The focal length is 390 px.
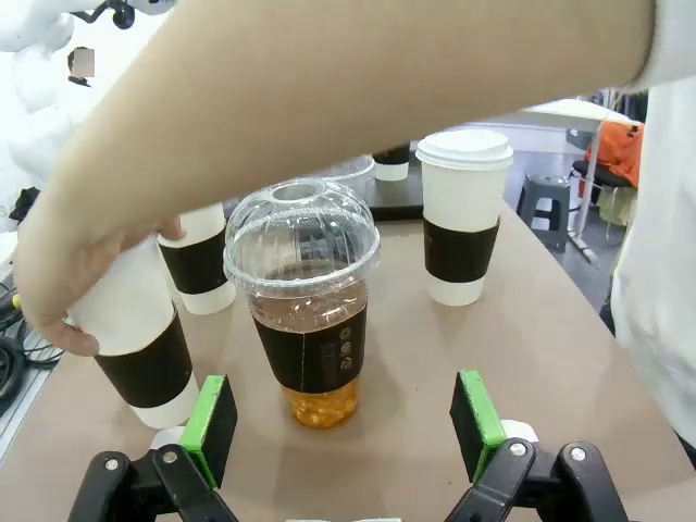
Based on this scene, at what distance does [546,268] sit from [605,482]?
1.387 feet

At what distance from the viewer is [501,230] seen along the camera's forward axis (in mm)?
537

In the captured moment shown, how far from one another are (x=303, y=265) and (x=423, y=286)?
0.846 feet

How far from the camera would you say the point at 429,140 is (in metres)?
0.33

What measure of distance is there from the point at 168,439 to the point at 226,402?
2.9 cm

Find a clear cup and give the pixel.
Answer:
[307,315]

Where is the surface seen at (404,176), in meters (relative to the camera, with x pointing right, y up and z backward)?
(0.102, 0.175, -0.711)

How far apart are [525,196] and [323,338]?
221.9cm

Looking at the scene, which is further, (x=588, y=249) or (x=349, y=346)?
(x=588, y=249)

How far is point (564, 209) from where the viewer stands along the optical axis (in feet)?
6.80

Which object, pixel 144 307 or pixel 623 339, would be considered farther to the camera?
pixel 623 339

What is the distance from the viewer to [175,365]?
263 mm

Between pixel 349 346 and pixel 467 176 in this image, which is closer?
pixel 349 346

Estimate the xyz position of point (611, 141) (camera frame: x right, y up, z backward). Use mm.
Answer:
(1776, 874, -2140)

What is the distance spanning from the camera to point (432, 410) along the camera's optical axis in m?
0.29

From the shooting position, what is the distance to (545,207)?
2.29 meters

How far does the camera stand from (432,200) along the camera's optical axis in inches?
13.72

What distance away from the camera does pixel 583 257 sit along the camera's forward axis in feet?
6.91
